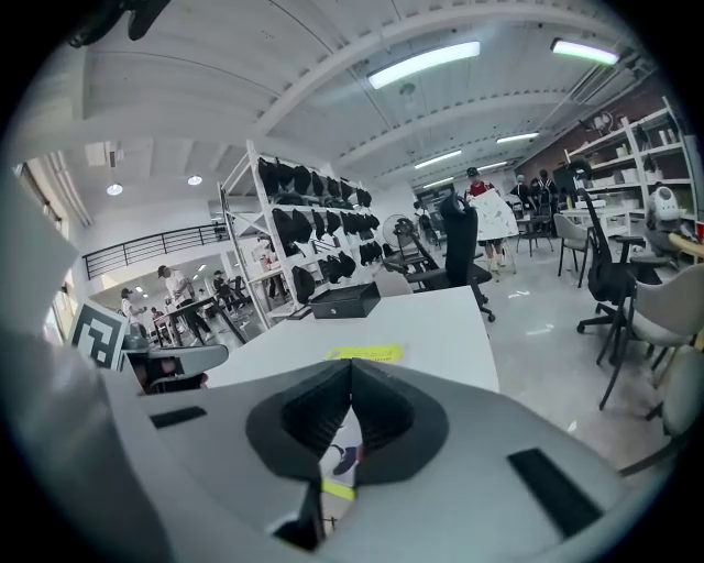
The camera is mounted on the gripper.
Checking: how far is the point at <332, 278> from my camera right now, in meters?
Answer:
1.39 m
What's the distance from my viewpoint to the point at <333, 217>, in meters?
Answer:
1.52 m
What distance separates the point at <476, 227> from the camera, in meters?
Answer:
0.78 m
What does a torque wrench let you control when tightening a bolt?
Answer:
How tightly it's turned (the torque)
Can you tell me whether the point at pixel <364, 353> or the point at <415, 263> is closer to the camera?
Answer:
The point at pixel <364, 353>
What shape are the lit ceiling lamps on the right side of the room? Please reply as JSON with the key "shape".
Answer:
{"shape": "long rectangle"}
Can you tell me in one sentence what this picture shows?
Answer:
A wide fisheye view from a gripper looks over a white table with a dark box on it, in a bright, busy workshop-like room with shelves, office chairs and several people.
